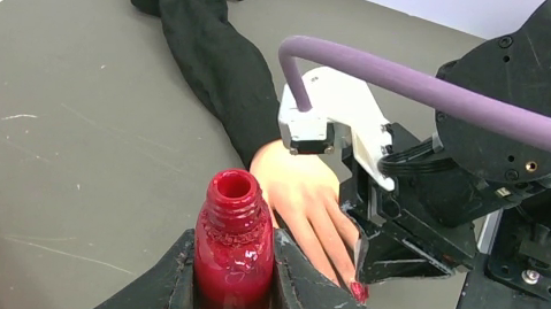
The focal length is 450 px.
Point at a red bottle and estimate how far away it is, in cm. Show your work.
Location: (235, 255)
Opposite edges: (194, 257), (273, 257)
Apparent span = 273 - 194 = 79 px
Actual span ≈ 1.9 cm
Depth = focal length * actual span / apparent span = 450 * 1.9 / 79 = 10.8 cm
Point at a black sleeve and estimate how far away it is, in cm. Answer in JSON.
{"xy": [222, 67], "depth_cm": 50.8}
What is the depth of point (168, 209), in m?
0.45
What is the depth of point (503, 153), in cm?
17.1
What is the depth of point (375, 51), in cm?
59.9
